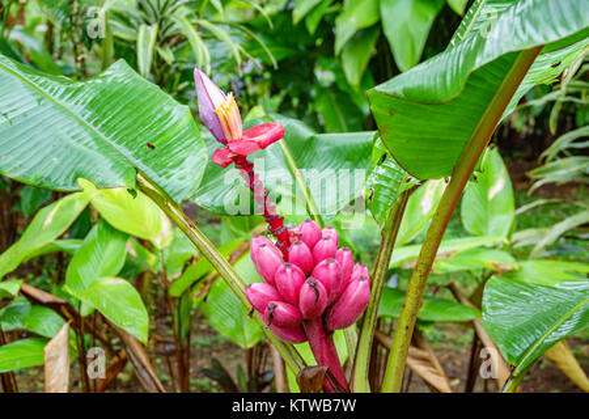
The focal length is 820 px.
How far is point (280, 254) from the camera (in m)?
0.90
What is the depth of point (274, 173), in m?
1.18
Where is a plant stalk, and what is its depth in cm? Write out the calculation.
Pixel: (444, 219)
Endpoints: (381, 389), (522, 51)
Apparent size = sqrt((522 - 381)**2 + (389 - 51)**2) = 366 px
Actual size ~ 39.9 cm
Depth = focal length * actual size / apparent size = 820 * 39.9 / 366 = 89.4 cm
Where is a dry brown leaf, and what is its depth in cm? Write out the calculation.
Pixel: (423, 363)
Endpoints: (377, 331), (450, 388)
Apparent size = sqrt((450 - 377)**2 + (388 - 331)**2) = 93 px
Actual size ~ 13.9 cm
Depth = focal length * actual size / apparent size = 820 * 13.9 / 93 = 122.6 cm
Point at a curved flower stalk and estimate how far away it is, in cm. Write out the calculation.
Pixel: (296, 254)
Endpoints: (196, 68), (346, 388)
Apparent size = sqrt((346 - 196)**2 + (388 - 68)**2) = 353 px
Actual size ~ 37.9 cm
Depth = focal length * actual size / apparent size = 820 * 37.9 / 353 = 88.0 cm
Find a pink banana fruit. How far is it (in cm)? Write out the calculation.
Pixel: (348, 305)
Endpoints: (330, 329), (367, 278)
Apparent size = sqrt((367 - 330)**2 + (329 - 278)**2) = 63 px
Actual size ~ 6.7 cm
Depth = focal length * actual size / apparent size = 820 * 6.7 / 63 = 87.2 cm
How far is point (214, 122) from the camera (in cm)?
83.4
